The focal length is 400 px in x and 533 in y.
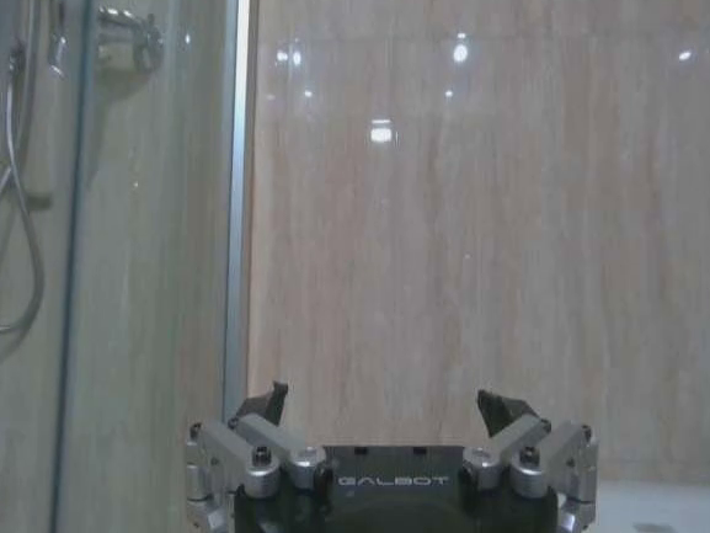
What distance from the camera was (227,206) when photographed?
0.747 m

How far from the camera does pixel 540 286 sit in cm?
69.1

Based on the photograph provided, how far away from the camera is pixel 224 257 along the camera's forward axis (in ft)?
2.400

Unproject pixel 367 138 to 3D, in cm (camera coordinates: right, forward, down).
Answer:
(2.3, 77.2, -18.3)

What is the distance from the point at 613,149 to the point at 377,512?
786 mm

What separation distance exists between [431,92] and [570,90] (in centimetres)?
25.9

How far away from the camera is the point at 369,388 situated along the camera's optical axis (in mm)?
701

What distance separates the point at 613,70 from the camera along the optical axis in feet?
2.411

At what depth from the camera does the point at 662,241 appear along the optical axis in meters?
0.680

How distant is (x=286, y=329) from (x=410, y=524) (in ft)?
2.106

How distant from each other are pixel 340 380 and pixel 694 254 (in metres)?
0.642

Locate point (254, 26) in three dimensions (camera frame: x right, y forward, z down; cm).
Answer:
(-20.7, 82.7, -36.7)

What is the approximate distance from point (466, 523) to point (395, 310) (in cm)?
60.6

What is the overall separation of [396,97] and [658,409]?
0.616 meters

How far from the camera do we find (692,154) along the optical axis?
0.697 metres

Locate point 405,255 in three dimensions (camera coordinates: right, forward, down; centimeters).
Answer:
(9.1, 72.8, -1.4)

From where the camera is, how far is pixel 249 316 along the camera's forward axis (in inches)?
29.52

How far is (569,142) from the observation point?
28.49 inches
